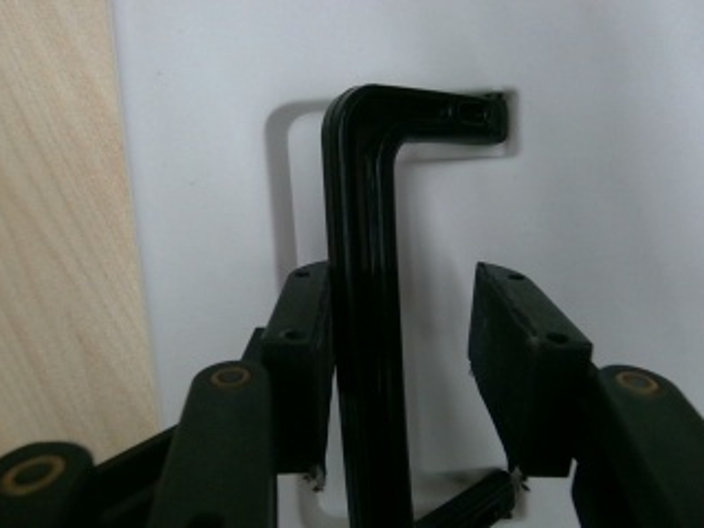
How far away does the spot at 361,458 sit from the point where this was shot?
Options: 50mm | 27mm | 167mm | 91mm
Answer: 91mm
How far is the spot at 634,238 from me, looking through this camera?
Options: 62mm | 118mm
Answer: 118mm
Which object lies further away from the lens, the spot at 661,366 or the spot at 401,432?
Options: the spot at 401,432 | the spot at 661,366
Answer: the spot at 661,366
